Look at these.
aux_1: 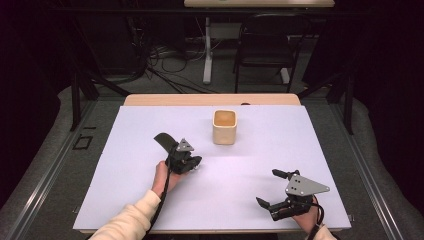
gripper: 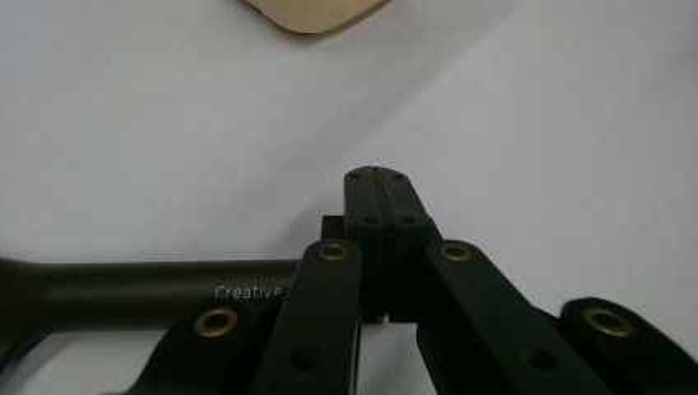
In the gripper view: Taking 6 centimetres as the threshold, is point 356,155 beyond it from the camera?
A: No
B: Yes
B
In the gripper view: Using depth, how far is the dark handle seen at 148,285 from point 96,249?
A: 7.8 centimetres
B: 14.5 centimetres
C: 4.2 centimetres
C
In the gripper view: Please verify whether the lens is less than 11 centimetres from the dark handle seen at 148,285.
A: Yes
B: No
A
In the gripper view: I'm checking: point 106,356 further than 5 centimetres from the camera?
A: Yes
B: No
A
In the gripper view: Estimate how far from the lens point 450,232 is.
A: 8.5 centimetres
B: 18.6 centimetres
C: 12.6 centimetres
C
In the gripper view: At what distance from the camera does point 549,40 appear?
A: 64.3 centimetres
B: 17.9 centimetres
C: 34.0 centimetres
B
